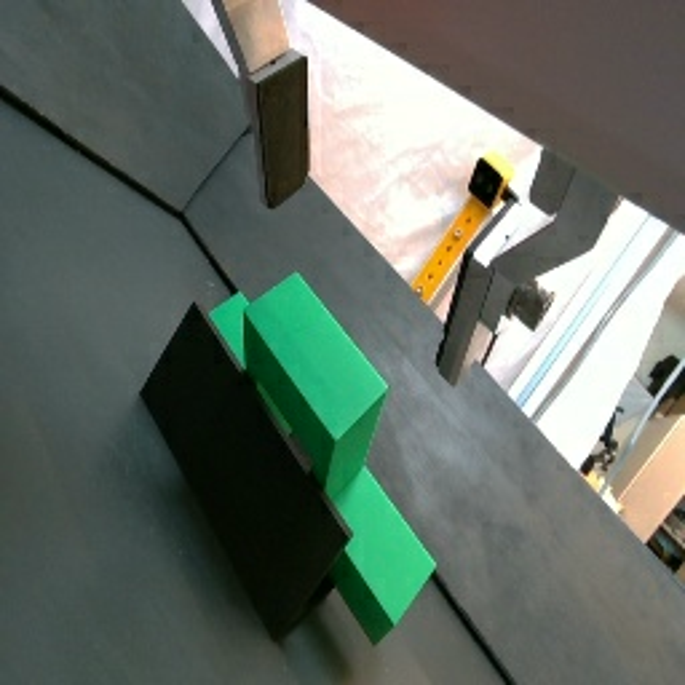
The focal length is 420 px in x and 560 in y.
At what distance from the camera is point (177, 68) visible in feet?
1.700

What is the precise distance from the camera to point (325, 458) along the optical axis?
17.2 cm

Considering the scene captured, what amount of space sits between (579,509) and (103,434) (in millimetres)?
450

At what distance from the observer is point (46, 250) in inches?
9.72

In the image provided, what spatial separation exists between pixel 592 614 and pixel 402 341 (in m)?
0.275

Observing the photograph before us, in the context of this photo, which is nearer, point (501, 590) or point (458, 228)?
point (501, 590)

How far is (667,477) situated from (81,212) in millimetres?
3543

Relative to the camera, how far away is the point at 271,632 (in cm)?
18.0

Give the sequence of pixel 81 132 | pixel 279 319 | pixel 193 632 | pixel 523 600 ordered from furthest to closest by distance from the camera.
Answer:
1. pixel 81 132
2. pixel 523 600
3. pixel 279 319
4. pixel 193 632

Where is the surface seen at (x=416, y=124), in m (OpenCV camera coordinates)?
(0.120, -0.245, 0.616)

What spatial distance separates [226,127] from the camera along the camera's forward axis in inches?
23.91

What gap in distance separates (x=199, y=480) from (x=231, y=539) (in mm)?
27

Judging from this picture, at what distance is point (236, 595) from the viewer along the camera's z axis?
0.181 m

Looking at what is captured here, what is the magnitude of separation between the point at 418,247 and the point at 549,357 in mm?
209

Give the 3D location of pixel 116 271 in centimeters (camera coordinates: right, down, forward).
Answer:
(-15.7, -4.0, 30.0)

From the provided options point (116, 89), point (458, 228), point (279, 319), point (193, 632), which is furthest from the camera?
point (458, 228)

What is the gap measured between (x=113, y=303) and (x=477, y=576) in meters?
0.346

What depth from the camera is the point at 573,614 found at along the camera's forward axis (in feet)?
1.255

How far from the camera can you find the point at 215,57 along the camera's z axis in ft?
1.907

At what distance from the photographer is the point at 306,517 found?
0.180 m

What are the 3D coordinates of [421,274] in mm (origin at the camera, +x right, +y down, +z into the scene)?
(123, -76, 595)

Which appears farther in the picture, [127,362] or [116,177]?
[116,177]

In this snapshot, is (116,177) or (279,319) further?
(116,177)
